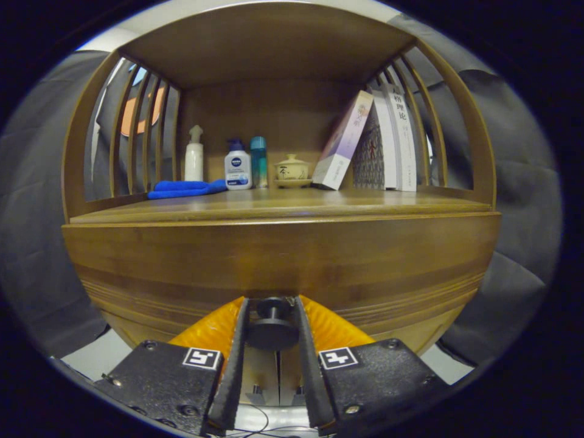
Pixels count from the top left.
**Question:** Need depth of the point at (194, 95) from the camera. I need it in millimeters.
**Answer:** 401

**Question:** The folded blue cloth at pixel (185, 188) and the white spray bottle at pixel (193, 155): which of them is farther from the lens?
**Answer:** white spray bottle

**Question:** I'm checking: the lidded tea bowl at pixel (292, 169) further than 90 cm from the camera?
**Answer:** no

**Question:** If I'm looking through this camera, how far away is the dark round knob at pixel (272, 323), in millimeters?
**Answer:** 104

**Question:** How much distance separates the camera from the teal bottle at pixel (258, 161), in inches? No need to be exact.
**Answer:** 17

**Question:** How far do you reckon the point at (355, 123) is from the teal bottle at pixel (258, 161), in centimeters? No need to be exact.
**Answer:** 24

